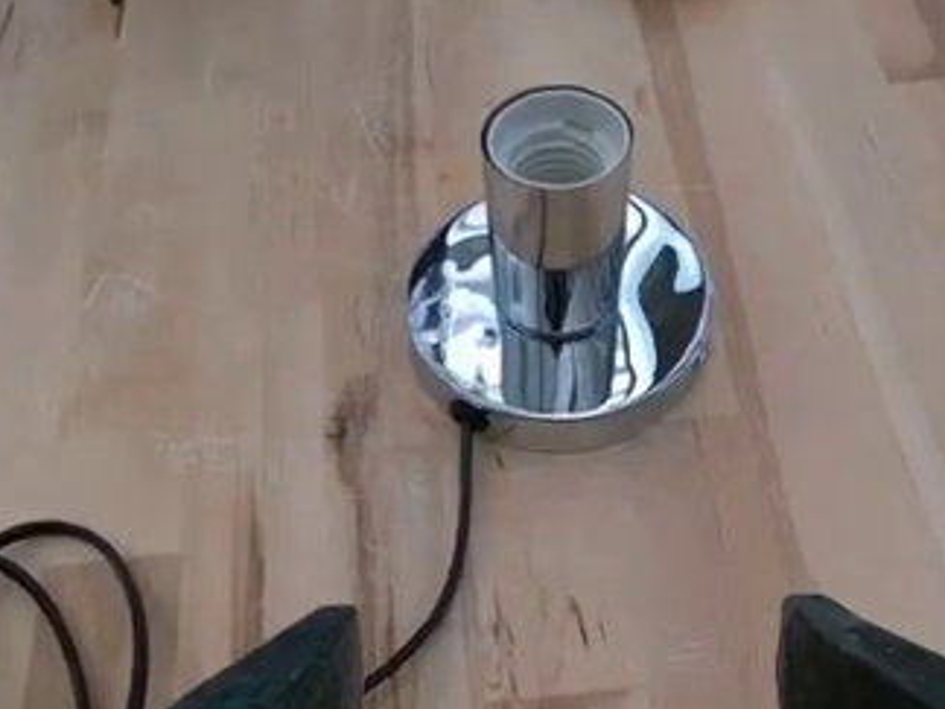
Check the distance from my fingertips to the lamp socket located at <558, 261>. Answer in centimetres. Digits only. 18.3
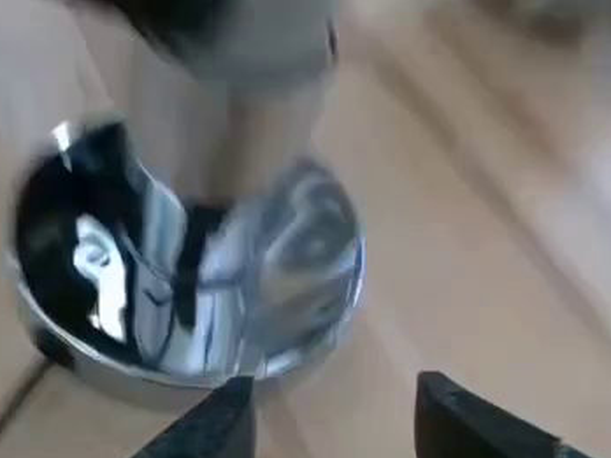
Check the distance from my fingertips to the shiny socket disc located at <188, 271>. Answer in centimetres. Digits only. 5.7
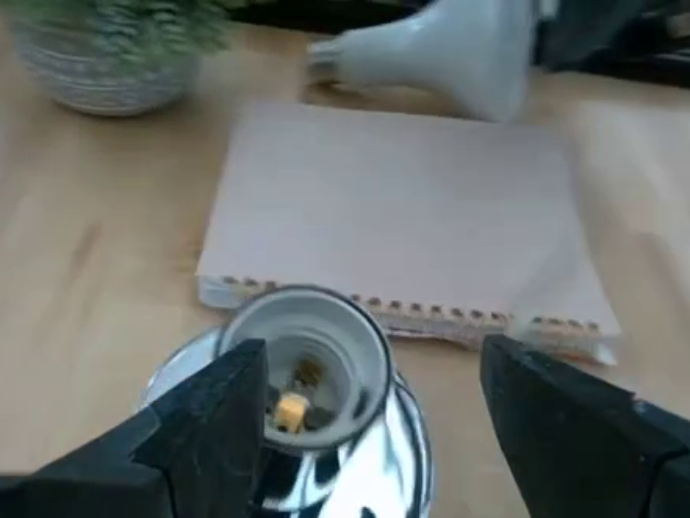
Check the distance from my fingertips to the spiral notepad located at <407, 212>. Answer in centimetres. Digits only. 14.8
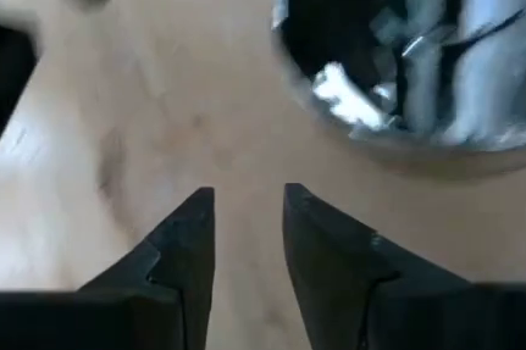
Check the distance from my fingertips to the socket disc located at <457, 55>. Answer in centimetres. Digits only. 7.1
